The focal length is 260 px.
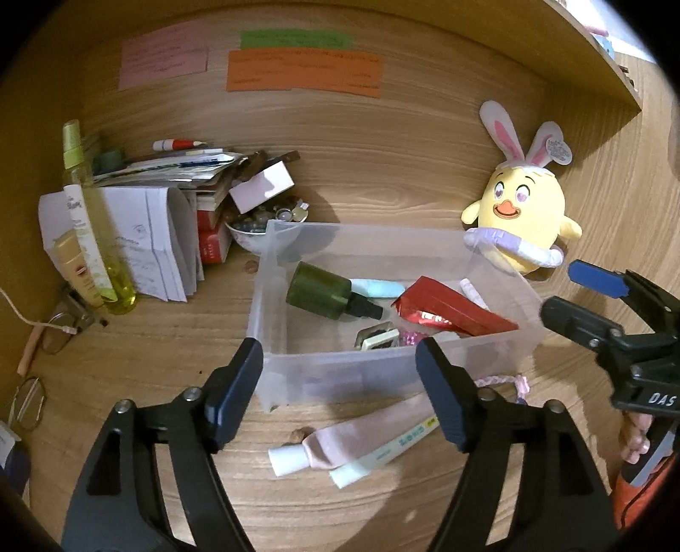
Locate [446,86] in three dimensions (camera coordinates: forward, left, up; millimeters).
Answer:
(289, -157, 279)

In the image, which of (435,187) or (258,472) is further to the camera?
(435,187)

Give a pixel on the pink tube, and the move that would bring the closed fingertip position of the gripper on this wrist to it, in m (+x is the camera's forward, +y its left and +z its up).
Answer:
(361, 437), offset (0.028, -0.016, -0.080)

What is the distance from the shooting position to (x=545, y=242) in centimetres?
28.6

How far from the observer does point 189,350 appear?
0.685 feet

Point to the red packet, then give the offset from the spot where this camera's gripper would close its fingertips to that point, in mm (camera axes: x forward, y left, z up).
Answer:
[451,312], offset (116, -113, -4)

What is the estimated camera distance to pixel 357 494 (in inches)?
5.15

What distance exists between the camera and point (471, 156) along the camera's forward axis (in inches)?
14.36

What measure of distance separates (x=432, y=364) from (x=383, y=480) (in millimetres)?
119

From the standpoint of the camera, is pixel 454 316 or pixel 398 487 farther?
pixel 454 316

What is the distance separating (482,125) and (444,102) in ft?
0.266

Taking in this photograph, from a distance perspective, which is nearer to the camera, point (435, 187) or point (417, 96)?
point (417, 96)

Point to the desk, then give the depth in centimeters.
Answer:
[149,353], 19.5 centimeters

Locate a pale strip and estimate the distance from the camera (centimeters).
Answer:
(383, 452), 14.8 centimeters

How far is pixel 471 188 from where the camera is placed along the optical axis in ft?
1.322

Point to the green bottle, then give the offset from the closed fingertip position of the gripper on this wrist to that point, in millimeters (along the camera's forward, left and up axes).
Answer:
[322, 291], offset (95, 15, 20)

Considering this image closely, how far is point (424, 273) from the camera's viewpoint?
31.9 centimetres

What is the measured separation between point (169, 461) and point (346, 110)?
1.395 ft

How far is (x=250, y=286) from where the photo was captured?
0.944ft

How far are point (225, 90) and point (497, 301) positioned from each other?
0.430m

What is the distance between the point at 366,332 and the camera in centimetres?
21.9

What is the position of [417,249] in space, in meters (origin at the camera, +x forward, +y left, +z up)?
(0.294, -0.091, 0.029)

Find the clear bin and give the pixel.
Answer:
(488, 354)
